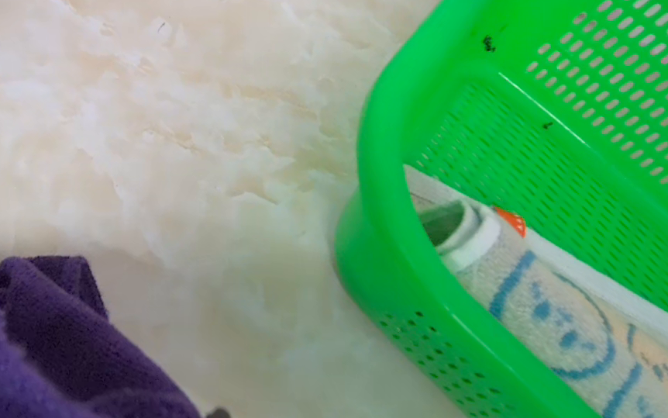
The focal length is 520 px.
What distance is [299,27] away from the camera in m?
0.32

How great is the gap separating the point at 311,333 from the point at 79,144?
139mm

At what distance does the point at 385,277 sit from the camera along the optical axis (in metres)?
0.23

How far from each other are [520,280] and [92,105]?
0.650 ft

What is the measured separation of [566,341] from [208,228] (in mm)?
147

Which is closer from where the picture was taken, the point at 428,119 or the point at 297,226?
the point at 297,226

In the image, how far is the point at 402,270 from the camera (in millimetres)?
180

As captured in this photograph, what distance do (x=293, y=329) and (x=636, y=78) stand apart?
0.827 feet

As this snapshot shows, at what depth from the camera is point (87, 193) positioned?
0.23 m

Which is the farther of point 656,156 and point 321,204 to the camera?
point 656,156

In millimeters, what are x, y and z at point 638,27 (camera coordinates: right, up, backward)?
(164, 99, -342)

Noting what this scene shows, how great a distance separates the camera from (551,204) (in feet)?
1.17

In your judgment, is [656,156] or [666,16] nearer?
[666,16]

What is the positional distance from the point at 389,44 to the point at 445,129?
0.06 metres

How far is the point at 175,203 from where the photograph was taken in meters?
0.24

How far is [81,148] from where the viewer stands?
9.03 inches

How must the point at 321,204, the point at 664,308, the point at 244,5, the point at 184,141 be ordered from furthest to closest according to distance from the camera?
the point at 664,308
the point at 244,5
the point at 321,204
the point at 184,141

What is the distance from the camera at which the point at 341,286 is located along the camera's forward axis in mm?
276

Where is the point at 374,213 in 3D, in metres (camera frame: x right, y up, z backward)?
(0.011, -0.001, -0.183)

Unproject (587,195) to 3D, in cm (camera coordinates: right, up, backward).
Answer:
(14.7, 1.1, -37.5)

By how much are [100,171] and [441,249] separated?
152mm

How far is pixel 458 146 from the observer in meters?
0.34

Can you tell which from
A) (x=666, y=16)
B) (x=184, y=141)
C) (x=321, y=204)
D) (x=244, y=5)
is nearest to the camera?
(x=184, y=141)
